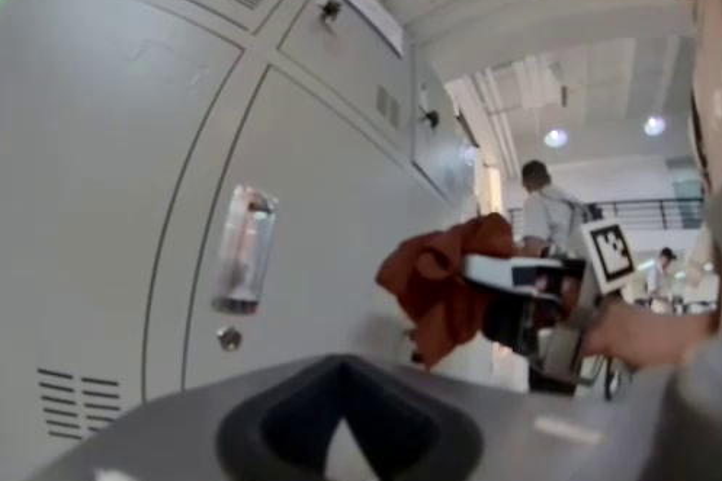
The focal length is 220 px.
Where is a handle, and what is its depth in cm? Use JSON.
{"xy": [246, 249], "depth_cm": 18.4}
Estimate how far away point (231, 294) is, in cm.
17.3
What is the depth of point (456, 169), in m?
0.599
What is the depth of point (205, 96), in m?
0.153
